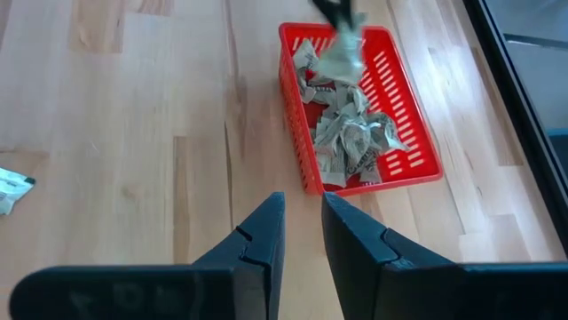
range to the spot at pixel (109,56): 252 millimetres
foreground pick, the spot at pixel (138,196) vs the red basket at (410,160): the spot at pixel (138,196)
less depth (the spot at pixel (457,211) vs the spot at pixel (526,52)): the spot at pixel (457,211)
